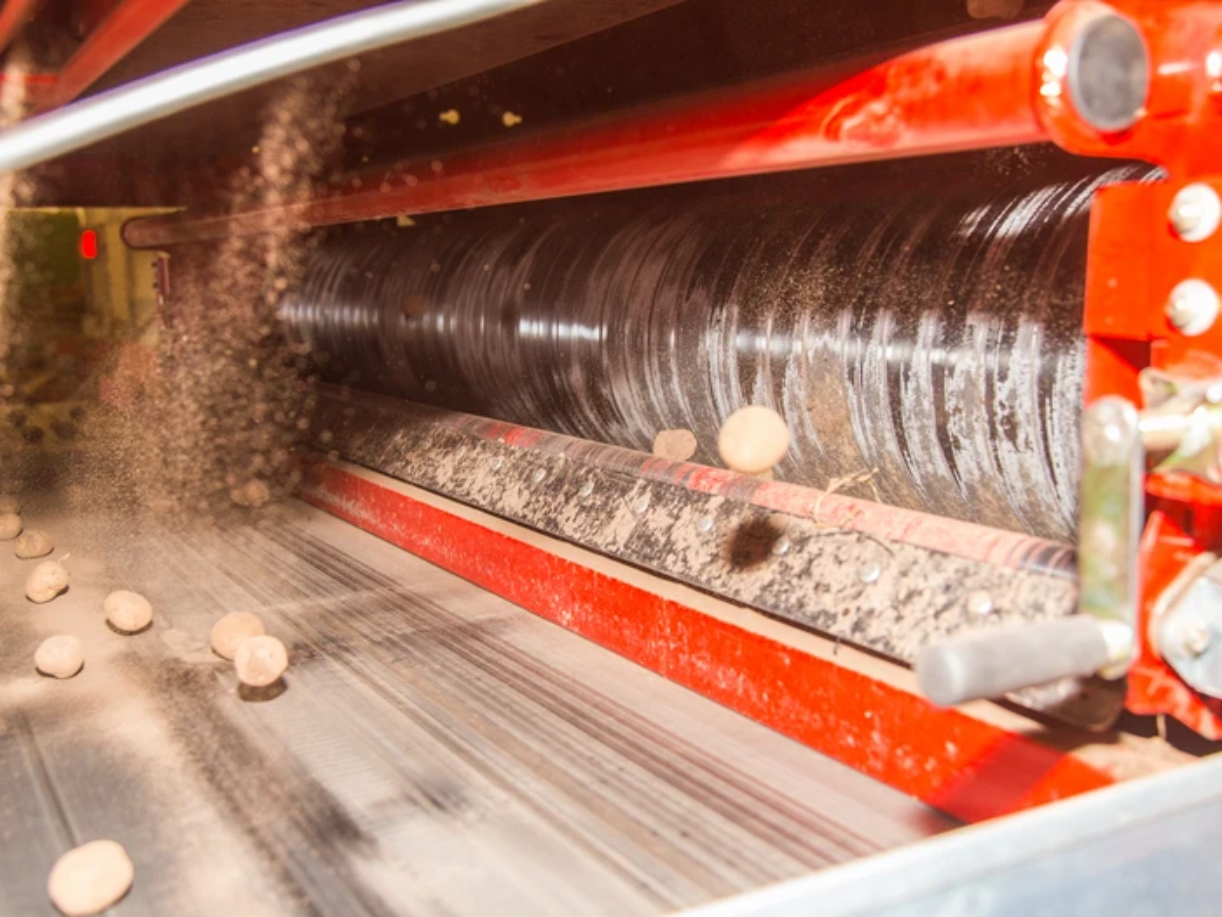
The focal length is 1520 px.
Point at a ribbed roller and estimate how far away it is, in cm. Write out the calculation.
Pixel: (753, 327)
Edge pixels: (292, 299), (1081, 355)
Apparent size = sqrt((1081 - 292)**2 + (355 - 299)**2) = 791 px
Actual size ~ 80.2 cm
Depth = focal length * actual size / apparent size = 1520 * 80.2 / 791 = 154.1 cm
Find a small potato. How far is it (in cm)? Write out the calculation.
Pixel: (91, 877)
Edge pixels: (51, 902), (128, 856)
Apparent size = sqrt((128 - 51)**2 + (902 - 856)**2) = 90 px
Actual size ~ 6.6 cm
Depth = focal length * actual size / apparent size = 1520 * 6.6 / 90 = 111.5 cm
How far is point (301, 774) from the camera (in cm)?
131.1
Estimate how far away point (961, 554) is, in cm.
123.6
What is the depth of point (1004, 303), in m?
1.29
